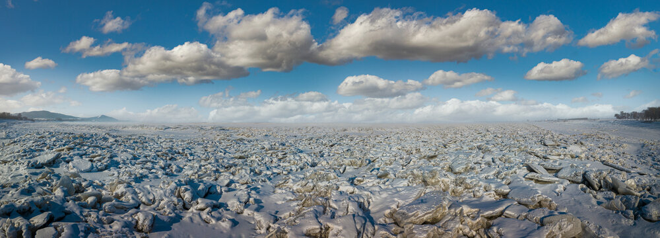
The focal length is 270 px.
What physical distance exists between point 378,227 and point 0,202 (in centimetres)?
650

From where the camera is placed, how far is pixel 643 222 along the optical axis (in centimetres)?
413

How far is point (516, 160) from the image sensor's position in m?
8.44

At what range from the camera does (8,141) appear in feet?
36.0

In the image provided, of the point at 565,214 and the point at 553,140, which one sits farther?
the point at 553,140

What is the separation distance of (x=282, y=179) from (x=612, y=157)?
10.7 metres

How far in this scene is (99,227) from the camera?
4164 millimetres

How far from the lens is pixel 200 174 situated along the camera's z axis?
7562 mm

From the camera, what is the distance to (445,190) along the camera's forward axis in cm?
616

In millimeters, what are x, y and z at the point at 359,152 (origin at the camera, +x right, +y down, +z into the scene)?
(1227, 1393, 11266)

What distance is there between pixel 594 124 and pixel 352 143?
155ft

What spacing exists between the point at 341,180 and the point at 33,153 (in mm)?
9452

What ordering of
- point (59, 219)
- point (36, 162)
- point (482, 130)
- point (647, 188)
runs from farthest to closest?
point (482, 130), point (36, 162), point (647, 188), point (59, 219)

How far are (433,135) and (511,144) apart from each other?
6.79 meters

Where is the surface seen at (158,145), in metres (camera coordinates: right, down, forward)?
(-7.67, 1.17, 12.08)

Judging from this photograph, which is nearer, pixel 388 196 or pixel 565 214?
pixel 565 214

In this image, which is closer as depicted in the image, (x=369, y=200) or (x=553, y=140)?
(x=369, y=200)

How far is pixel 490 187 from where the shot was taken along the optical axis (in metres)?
6.02

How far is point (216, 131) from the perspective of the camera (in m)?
25.7

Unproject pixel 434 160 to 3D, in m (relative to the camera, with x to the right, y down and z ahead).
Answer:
(3.47, 1.39, 8.95)

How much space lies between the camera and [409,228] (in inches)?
178

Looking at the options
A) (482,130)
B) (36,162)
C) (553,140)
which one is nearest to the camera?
(36,162)

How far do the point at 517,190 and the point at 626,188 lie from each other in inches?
70.8
